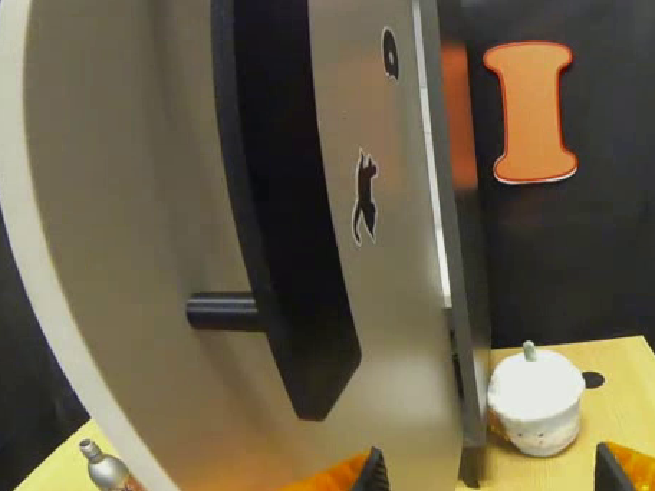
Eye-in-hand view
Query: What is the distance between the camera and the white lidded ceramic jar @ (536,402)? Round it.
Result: I'd estimate 0.50 meters.
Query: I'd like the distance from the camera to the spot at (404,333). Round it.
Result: About 0.31 meters from the camera.
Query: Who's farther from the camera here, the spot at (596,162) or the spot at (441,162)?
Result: The spot at (596,162) is the more distant one.
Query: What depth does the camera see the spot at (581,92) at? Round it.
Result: Around 0.66 meters.
